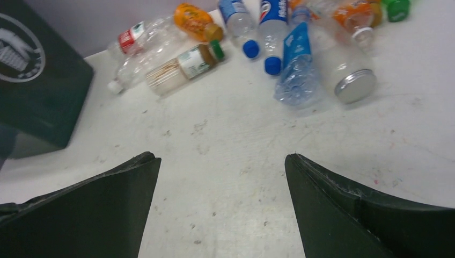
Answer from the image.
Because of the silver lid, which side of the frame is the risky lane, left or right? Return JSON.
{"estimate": "right"}

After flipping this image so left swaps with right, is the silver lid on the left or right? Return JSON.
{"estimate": "left"}

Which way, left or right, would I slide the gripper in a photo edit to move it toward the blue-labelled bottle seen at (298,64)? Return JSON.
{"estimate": "right"}

